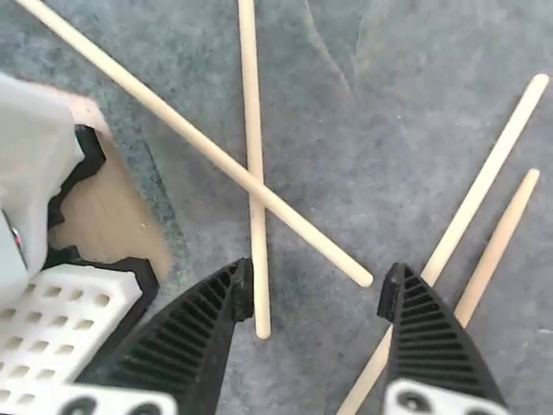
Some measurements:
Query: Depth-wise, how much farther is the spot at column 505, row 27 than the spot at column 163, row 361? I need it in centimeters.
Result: 6 centimeters
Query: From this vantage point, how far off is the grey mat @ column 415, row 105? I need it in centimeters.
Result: 15 centimeters
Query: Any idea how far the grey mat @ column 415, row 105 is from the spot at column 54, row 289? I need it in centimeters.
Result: 14 centimeters
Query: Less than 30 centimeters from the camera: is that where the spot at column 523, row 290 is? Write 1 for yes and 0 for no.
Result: 1
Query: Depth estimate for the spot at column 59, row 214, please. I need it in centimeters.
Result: 15 centimeters
